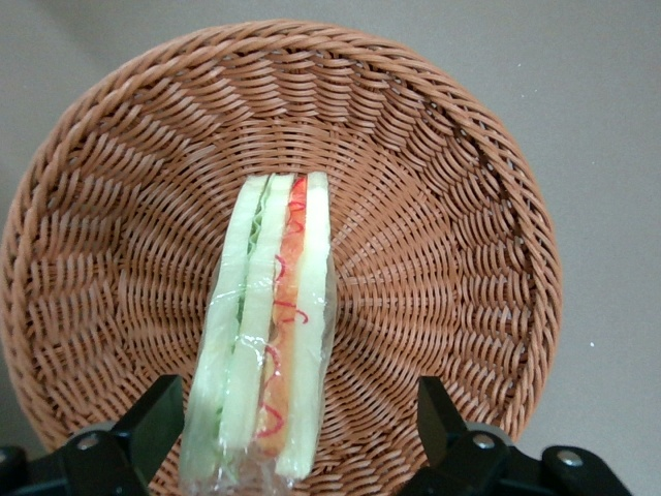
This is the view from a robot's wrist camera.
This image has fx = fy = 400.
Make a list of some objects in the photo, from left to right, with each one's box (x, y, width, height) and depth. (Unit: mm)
brown wicker basket: [0, 21, 561, 474], 250 mm
wrapped sandwich: [180, 173, 156, 322], 146 mm

